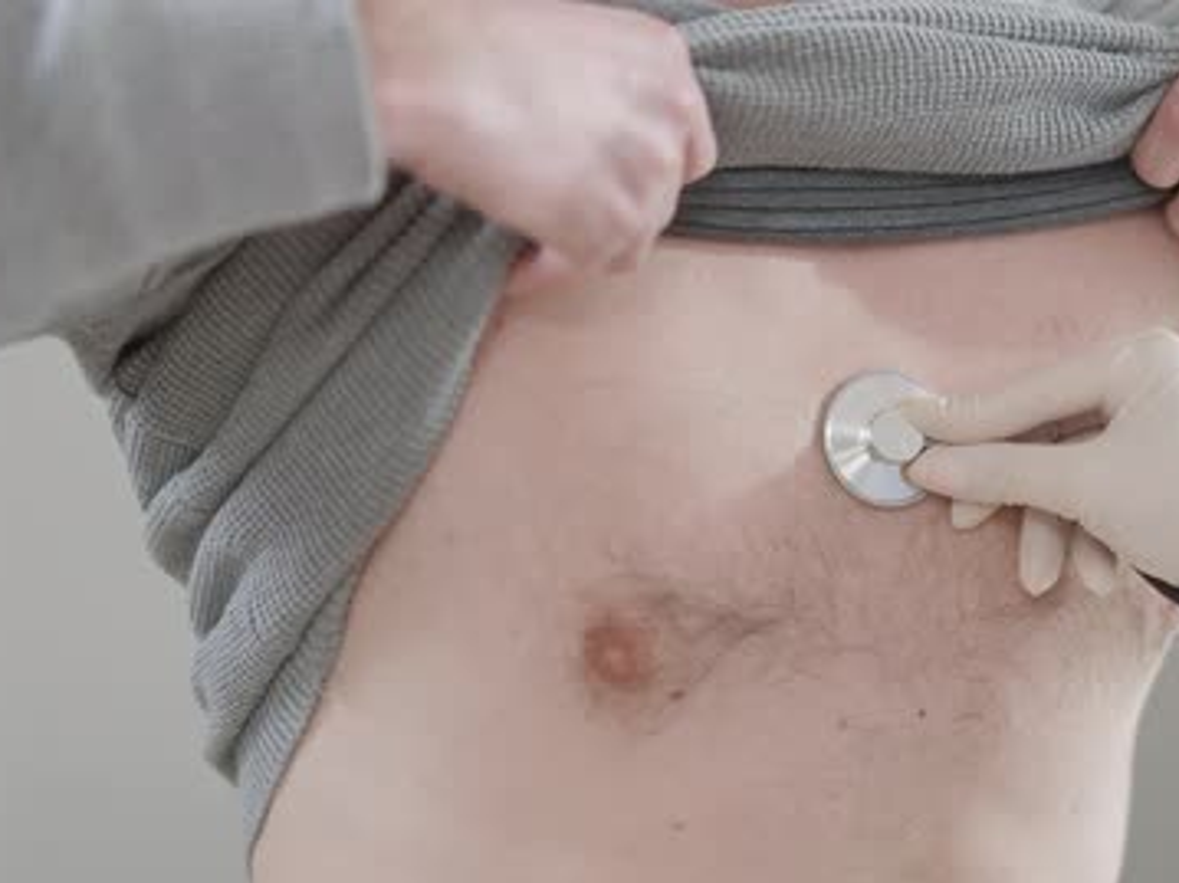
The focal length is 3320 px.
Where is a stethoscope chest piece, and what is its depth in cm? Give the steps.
Position in the image: (871, 438)
Opposite edges: (865, 372), (885, 507)
Size in pixels = sqrt((885 - 865)**2 + (507 - 372)**2) = 136 px
Real size ~ 4.5 cm
Distance = focal length * real size / size in pixels = 3320 * 4.5 / 136 = 109.9 cm
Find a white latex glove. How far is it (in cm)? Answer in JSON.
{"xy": [1121, 471], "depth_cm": 108.3}
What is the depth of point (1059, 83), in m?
1.122
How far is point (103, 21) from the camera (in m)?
0.948
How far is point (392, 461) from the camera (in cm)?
107.5
